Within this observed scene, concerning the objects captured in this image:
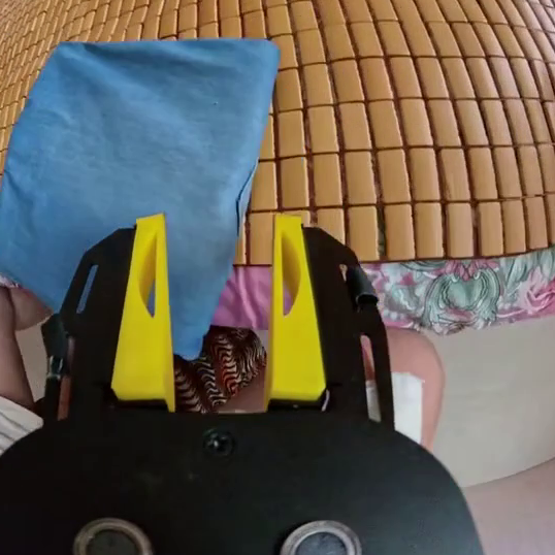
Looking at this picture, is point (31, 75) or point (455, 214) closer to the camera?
point (455, 214)

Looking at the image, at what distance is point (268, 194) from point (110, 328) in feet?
0.56

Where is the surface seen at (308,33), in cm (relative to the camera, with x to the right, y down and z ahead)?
(3.9, -20.9, 19.5)

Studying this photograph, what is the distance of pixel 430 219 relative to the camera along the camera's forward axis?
0.20 meters

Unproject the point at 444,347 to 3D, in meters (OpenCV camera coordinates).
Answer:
(0.456, 0.203, 0.733)

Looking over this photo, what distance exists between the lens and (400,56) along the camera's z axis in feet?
0.61

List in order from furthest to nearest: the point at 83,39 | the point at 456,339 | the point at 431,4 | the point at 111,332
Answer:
the point at 456,339, the point at 83,39, the point at 431,4, the point at 111,332

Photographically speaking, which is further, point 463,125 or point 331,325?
point 463,125

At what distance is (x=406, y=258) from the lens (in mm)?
204

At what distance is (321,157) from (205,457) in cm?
20.5

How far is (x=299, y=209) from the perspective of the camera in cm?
21.4

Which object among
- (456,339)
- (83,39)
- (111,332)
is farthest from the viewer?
(456,339)

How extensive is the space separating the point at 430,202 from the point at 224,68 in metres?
0.20

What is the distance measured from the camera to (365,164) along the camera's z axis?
0.20m

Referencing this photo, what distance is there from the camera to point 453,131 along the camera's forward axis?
0.617 feet

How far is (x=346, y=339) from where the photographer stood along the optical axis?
78 millimetres

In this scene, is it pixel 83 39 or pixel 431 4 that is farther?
pixel 83 39

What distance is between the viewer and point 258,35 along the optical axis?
0.20m

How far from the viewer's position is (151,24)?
0.726 feet

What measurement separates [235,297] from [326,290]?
0.16m

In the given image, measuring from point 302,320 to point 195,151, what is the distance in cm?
17.6

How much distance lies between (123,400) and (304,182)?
0.623 feet

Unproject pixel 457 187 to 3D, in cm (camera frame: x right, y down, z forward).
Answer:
(14.0, -6.0, 19.3)
